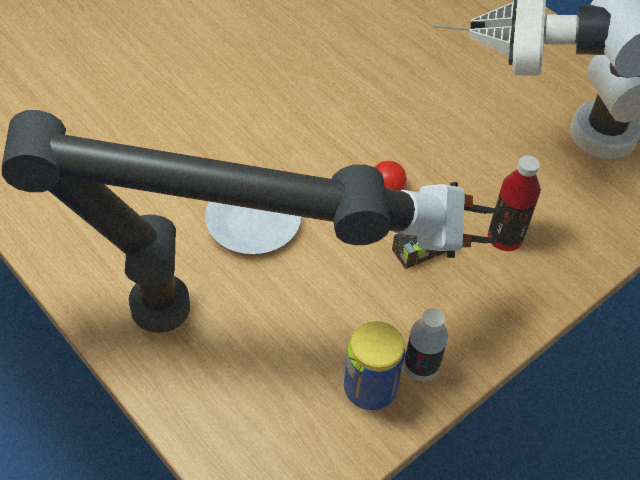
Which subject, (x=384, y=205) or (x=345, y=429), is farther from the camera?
(x=345, y=429)

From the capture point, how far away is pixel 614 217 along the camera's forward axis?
1.54 metres

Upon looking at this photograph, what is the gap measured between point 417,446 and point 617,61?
597 millimetres

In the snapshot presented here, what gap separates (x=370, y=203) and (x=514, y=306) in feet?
1.44

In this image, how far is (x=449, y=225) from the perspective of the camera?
1.20 m

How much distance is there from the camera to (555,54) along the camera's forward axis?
1.78m

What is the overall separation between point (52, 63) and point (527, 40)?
2.908 feet

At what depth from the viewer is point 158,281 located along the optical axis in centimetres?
127.9

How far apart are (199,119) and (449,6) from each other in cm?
57.7

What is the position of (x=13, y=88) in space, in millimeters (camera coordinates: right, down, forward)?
(-549, -271, 1670)

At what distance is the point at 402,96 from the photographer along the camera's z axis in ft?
5.57

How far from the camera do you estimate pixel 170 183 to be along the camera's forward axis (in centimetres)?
109.6

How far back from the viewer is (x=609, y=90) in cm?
152.4

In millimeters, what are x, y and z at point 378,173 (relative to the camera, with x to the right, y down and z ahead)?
(71, -80, 1129)

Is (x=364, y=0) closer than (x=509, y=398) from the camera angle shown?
Yes

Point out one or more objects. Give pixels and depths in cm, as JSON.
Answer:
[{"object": "bottle", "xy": [426, 346], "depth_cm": 126.9}]

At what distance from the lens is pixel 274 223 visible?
1.50 meters
